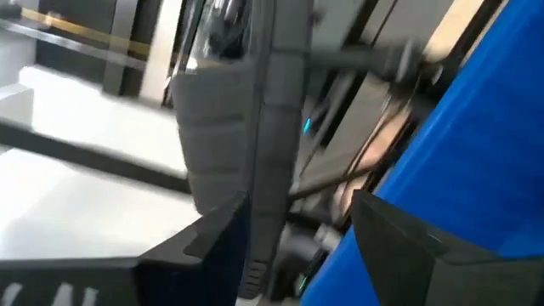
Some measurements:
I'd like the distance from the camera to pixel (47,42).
2.75m.
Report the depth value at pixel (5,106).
2.56m.
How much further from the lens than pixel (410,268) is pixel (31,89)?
2.68m.
